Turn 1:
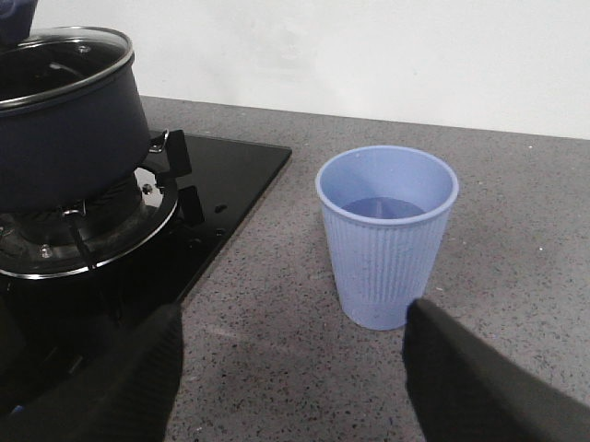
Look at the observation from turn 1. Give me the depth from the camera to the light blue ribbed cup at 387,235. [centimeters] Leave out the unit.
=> 24.4
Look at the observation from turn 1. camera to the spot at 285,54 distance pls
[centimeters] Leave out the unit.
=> 56.1
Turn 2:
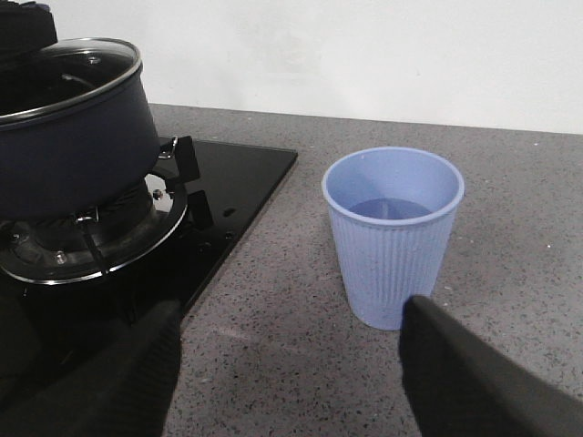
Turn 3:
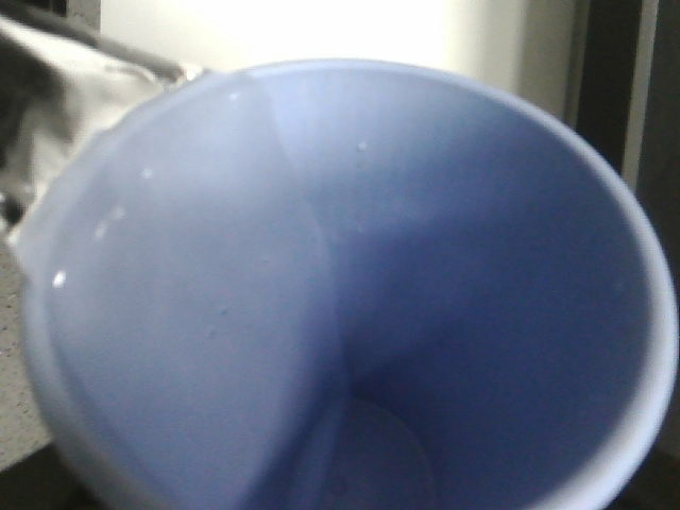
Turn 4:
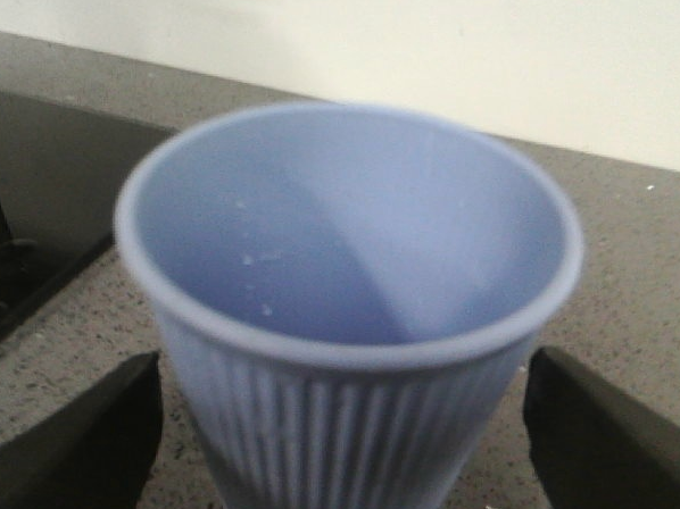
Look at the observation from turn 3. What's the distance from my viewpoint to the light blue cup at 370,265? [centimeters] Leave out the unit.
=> 13.0
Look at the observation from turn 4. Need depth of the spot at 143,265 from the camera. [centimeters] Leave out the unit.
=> 8.5
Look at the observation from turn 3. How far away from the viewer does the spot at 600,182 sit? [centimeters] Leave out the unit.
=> 8.1
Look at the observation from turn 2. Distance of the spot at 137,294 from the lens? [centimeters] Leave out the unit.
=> 35.4
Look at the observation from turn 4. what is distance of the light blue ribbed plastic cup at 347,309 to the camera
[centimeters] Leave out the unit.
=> 14.6
